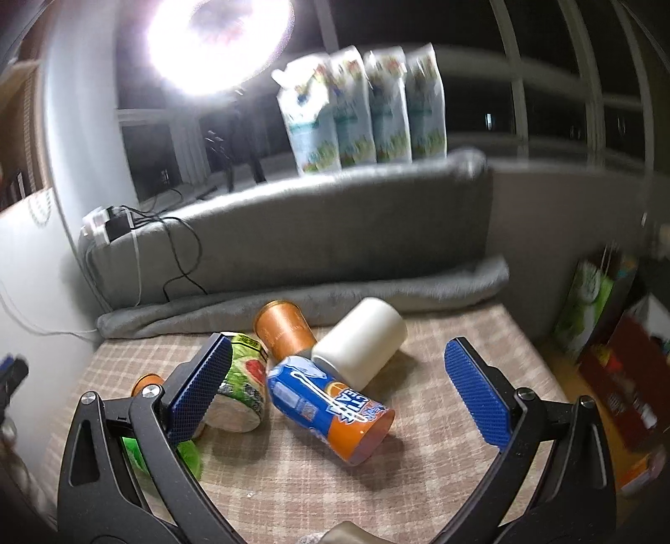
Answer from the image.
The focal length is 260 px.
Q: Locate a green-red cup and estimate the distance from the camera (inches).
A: (243, 393), 8.6 inches
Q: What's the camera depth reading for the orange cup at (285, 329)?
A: 12.1 inches
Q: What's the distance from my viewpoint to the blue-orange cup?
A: 7.9 inches
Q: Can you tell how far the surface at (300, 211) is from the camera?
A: 14.1 inches
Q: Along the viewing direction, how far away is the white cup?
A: 10.3 inches
